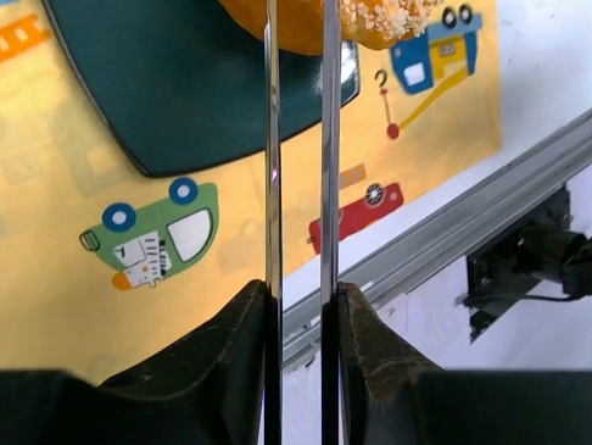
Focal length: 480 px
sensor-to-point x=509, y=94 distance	48.5 centimeters
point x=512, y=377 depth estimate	3.3 centimeters
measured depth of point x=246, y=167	33.2 centimeters
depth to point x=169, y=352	9.2 centimeters
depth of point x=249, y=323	11.1 centimeters
